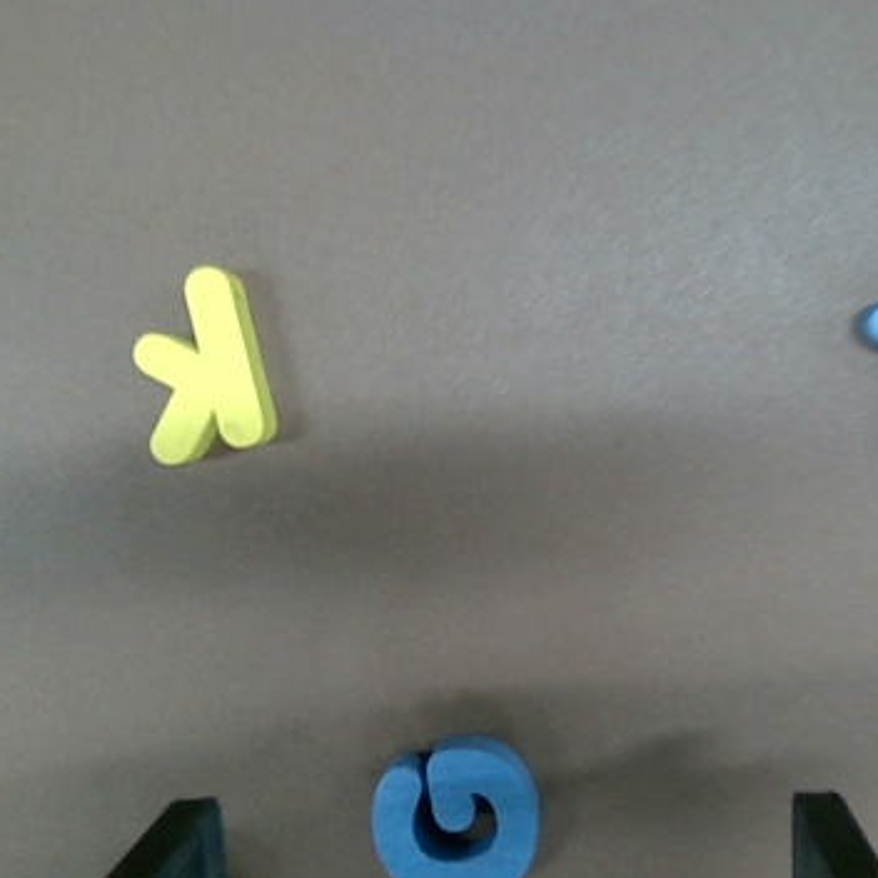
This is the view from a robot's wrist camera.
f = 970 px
Lining up the fingers on the round blue letter means moving them 1.2 centimeters left and 1.1 centimeters down.
For the fingertips to be even with the round blue letter, the arm must advance 1.7 centimeters.
